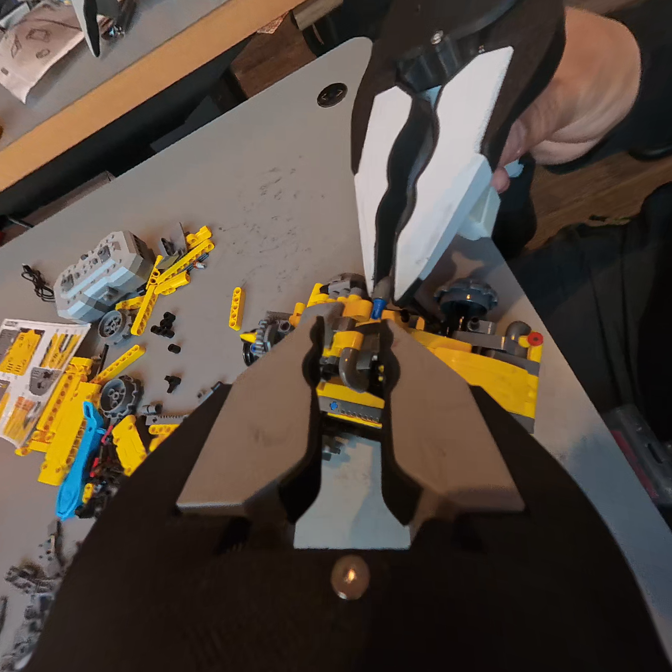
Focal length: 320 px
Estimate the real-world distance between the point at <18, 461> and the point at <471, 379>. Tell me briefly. Best guess: 43.4 cm.
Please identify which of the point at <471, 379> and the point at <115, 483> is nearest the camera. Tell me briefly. The point at <471, 379>, I think.
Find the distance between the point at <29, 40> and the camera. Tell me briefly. Approximately 42.5 cm.
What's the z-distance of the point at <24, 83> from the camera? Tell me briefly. 41.6 cm.
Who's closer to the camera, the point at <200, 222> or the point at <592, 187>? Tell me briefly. The closer one is the point at <200, 222>.
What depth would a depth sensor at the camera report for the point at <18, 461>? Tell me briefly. It's roughly 33.4 cm from the lens.
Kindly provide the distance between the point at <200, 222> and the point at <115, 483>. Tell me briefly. Around 26.6 cm.
